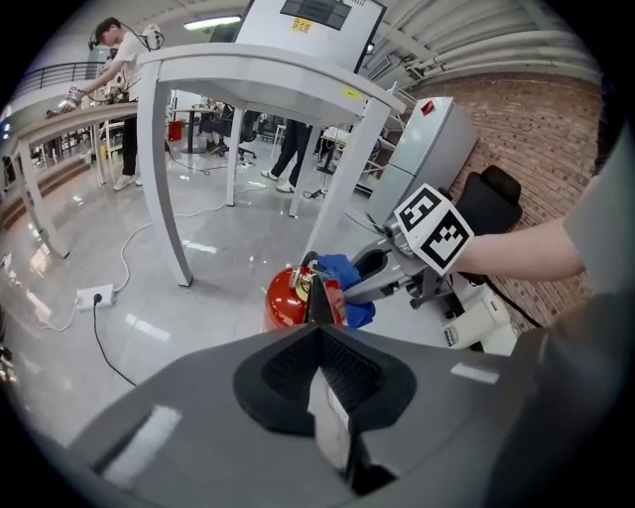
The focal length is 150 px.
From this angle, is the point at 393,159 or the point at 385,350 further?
the point at 393,159

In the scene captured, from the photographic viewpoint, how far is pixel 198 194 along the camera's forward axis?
3.421 feet

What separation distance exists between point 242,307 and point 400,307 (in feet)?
2.921

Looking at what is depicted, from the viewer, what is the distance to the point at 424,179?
1.163 metres

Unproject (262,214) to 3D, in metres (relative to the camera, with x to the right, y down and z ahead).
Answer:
(-0.405, -0.282, 1.102)

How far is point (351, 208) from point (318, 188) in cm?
59.7

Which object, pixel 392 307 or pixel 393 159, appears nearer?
pixel 392 307

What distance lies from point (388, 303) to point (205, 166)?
8.157 feet

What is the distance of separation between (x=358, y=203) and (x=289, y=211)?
4.183ft

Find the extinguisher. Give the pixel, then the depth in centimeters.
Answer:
(283, 302), 21.6 centimeters

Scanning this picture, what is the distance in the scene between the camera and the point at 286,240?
0.967 metres

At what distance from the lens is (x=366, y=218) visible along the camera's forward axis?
5.768ft

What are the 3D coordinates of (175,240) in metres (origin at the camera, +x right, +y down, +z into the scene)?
(-0.467, -0.036, 0.393)

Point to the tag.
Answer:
(328, 296)

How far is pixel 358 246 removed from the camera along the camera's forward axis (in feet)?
3.966

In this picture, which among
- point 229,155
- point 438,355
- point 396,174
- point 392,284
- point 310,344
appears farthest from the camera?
point 396,174

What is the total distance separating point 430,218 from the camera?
5.13 inches

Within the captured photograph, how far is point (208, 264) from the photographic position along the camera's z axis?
25.27 inches

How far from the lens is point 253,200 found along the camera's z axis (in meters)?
1.221
